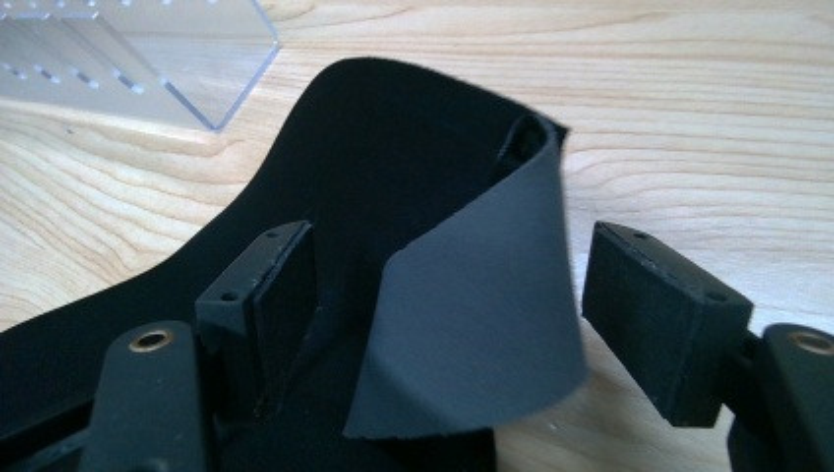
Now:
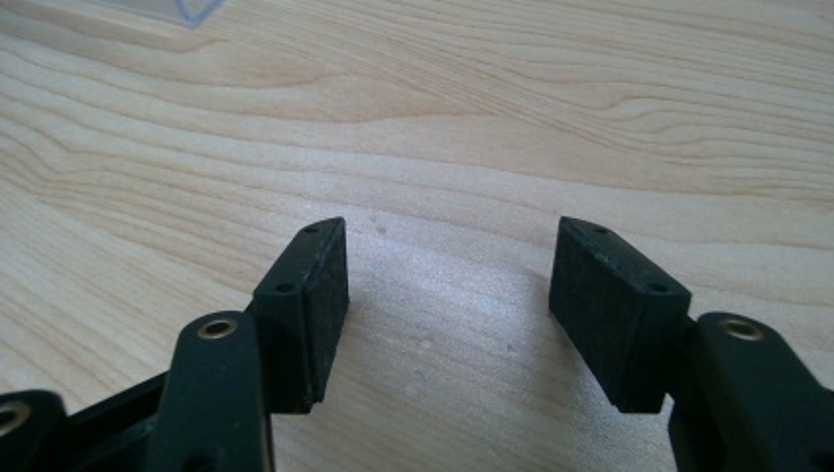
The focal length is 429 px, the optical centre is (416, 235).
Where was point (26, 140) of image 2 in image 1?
[113, 245]
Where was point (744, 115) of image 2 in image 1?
[697, 155]
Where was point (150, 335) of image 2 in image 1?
hidden
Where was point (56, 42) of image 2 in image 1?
[132, 160]
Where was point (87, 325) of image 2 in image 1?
hidden
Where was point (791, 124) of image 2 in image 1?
[750, 161]
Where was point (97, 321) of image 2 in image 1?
hidden
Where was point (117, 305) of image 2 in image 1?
hidden
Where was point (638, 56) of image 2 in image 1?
[590, 102]
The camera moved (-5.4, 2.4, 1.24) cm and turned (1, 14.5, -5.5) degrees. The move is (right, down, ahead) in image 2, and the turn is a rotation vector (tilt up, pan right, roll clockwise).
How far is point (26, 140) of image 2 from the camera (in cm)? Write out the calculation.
Same point in image 1: (113, 245)
Lens distortion: small
Corrected for the turn = (113, 245) rotated by (-1, -14.5, 5.5) degrees = (-90, 213)
Parallax in x = -90 − 26 = -116 px
Pixels from centre = -90 − 416 = -506 px
Depth = (focal length × move right − pixels from centre × move ahead) ÷ parallax = (429 × (-5.4) − (-506) × 1.24) ÷ (-116) = (-2316.6 − (-627.44)) ÷ (-116) = -1689.16 ÷ (-116) = 14.6 cm
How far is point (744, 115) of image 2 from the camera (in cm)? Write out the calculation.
Same point in image 1: (697, 155)
Lens distortion: small
Corrected for the turn = (697, 155) rotated by (-1, -14.5, 5.5) degrees = (566, 191)
Parallax in x = 566 − 744 = -178 px
Pixels from centre = 566 − 416 = 150 px
Depth = (focal length × move right − pixels from centre × move ahead) ÷ parallax = (429 × (-5.4) − 150 × 1.24) ÷ (-178) = (-2316.6 − 186) ÷ (-178) = -2502.6 ÷ (-178) = 14.1 cm
